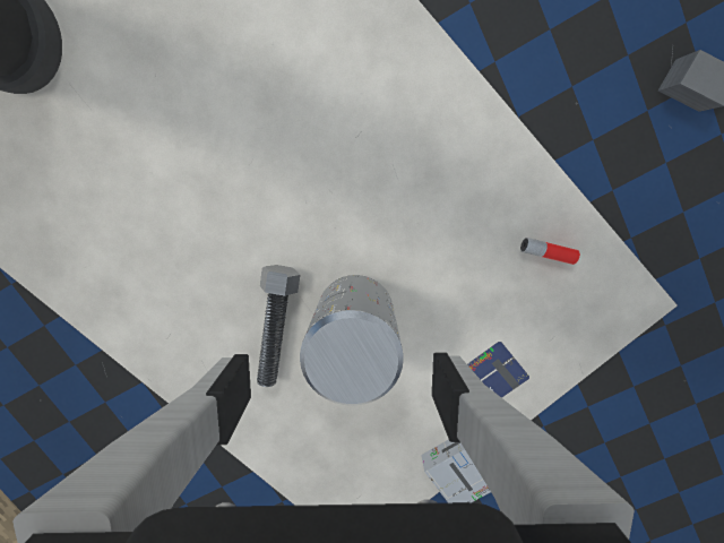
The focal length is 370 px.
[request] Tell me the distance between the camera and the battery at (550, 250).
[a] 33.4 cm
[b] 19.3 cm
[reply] [a]
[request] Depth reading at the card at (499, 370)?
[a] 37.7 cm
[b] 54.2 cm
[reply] [a]
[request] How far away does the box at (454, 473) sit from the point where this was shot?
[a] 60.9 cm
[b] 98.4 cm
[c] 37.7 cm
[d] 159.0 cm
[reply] [c]
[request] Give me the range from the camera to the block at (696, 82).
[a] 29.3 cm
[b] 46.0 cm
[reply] [a]
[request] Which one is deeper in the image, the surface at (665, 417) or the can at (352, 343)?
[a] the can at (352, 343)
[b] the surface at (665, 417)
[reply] [b]
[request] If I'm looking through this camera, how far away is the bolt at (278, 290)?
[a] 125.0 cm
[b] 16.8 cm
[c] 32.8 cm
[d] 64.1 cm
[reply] [c]
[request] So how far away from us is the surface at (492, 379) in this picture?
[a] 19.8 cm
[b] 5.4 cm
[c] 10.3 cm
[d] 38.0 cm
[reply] [d]
